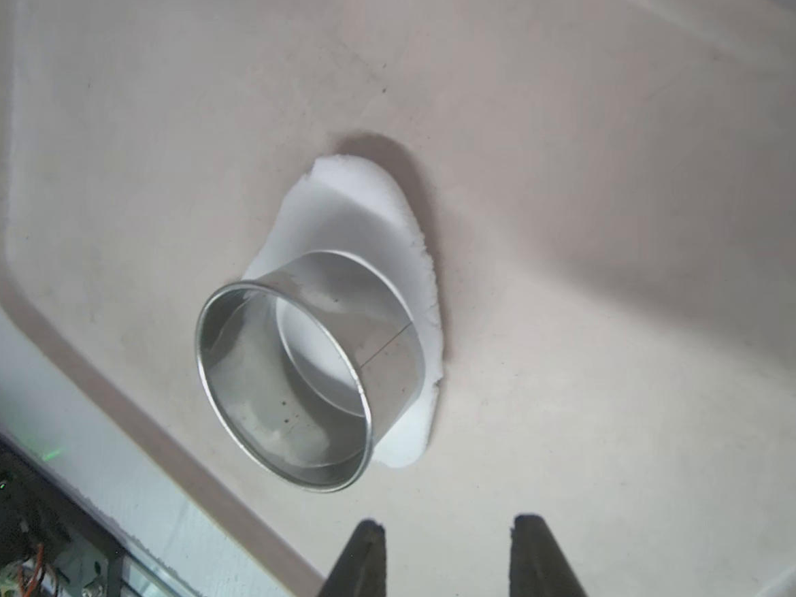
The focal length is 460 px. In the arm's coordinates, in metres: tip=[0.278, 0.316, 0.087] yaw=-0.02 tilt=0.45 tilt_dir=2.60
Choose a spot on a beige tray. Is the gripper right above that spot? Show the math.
Beige tray: pixel (734, 232)
Going straight down, the gripper lands at: (499, 378)
Offset right in the image ~ 0.059 m
Offset up in the image ~ 0.052 m
Image right, in the arm's axes = (cos(yaw), sin(yaw)) = (cos(-0.02), sin(-0.02)) = (1.000, -0.020)
Image up, in the arm's axes = (-sin(yaw), cos(yaw)) = (0.020, 1.000)
Move = offset right * image right + offset up * image up = 0.059 * (1.000, -0.020) + 0.052 * (0.020, 1.000) = (0.060, 0.051) m
Target = tip + move = (0.278, 0.316) + (0.060, 0.051) = (0.338, 0.367) m
Distance to move = sqrt(0.060**2 + 0.051**2) = 0.079 m
Lined up (within 0.02 m)? 0.079 >= 0.02, so no
